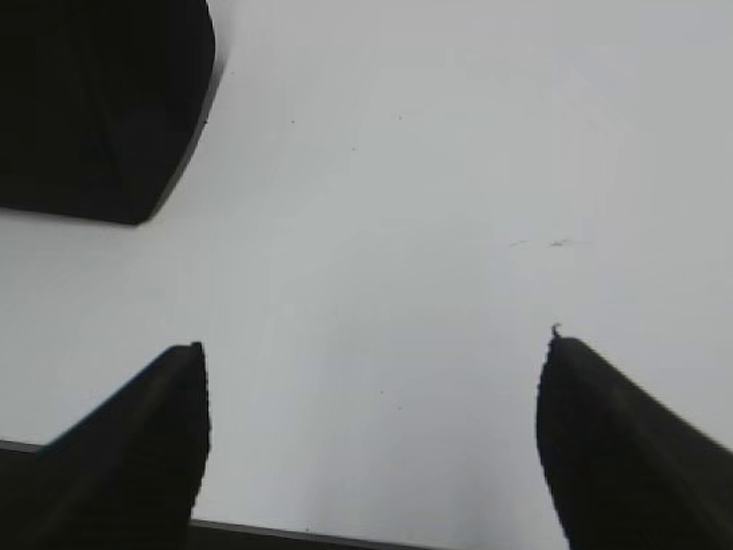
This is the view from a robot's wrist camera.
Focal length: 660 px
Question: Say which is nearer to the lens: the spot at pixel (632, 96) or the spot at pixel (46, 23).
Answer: spot at pixel (46, 23)

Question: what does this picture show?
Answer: a mostly bare white surface with a few small marks on it, a dark object in the top left corner, and two dark gripper fingers reaching in from the bottom.

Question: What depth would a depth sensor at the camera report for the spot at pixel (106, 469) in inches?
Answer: 3.2

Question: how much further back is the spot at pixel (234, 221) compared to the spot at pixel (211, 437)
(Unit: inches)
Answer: 2.5

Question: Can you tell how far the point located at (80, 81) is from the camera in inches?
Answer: 12.0

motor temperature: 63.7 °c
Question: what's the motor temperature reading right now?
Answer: 63.7 °c

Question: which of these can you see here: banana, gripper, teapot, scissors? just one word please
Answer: gripper

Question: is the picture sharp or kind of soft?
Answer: it's kind of soft, and the dark areas show very little detail.

